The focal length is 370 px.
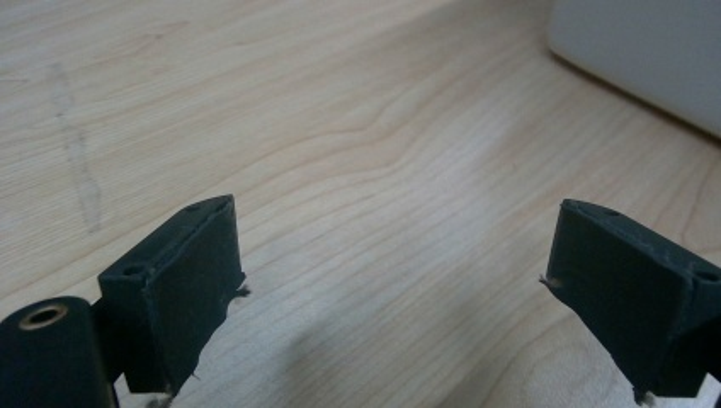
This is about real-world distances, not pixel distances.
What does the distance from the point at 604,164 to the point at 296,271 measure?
0.13 metres

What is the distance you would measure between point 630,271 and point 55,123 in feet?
0.83

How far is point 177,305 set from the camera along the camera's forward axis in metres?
0.07

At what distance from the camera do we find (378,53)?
0.674 ft

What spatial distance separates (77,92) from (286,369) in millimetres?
206

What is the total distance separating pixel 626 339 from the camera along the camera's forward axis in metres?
0.07

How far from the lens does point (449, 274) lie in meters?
0.12

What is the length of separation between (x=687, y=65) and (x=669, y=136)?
0.03 meters

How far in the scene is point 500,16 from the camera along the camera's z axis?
218 mm

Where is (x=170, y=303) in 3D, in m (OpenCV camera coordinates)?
(-0.035, 0.018, 0.067)

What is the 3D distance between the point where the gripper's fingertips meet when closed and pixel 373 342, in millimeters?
36

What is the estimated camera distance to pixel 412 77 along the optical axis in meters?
0.19

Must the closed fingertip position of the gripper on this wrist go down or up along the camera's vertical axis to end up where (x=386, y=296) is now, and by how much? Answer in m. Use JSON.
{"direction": "down", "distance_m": 0.023}

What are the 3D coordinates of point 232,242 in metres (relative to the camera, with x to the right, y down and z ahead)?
(-0.032, 0.009, 0.091)

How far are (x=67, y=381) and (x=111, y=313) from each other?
1.5 centimetres

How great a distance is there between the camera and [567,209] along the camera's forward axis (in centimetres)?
8.8

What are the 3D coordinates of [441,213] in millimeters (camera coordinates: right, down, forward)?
(31, 3, 140)

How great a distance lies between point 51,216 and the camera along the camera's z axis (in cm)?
15.6

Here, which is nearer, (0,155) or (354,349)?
(354,349)

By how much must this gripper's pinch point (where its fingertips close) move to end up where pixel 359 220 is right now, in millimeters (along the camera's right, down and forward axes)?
(-10, -1, 28)

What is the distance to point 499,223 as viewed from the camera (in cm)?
13.5

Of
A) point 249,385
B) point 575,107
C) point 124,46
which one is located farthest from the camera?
point 124,46

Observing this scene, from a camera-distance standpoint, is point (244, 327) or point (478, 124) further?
point (478, 124)

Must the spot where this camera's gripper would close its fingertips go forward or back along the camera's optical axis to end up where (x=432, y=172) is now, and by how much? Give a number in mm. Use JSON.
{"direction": "forward", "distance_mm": 39}

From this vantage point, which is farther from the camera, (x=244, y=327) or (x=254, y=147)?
(x=254, y=147)

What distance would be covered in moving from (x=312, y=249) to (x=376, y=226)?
0.03 m

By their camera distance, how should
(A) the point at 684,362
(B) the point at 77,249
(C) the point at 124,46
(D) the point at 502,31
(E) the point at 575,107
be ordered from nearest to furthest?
(A) the point at 684,362 → (B) the point at 77,249 → (E) the point at 575,107 → (D) the point at 502,31 → (C) the point at 124,46
